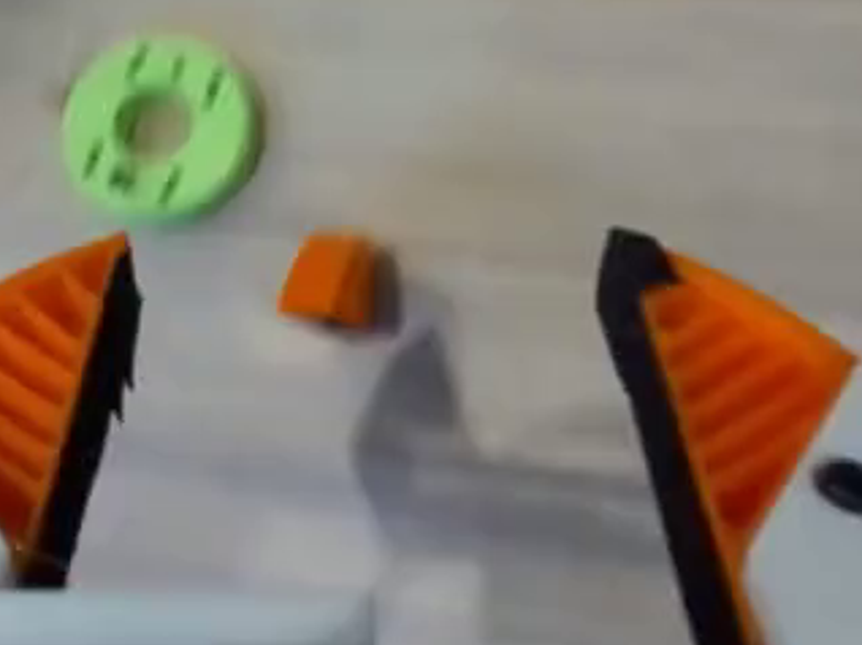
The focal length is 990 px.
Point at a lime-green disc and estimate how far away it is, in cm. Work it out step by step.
Position in the image: (163, 77)
Opposite edges: (63, 128), (258, 128)
Apparent size = 258 - 63 = 195 px
True size ≈ 9.0 cm
Distance = focal length × true size / apparent size = 990 × 9.0 / 195 = 45.7 cm
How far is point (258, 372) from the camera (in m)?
0.429
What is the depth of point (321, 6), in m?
0.463
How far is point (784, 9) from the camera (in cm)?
42.8
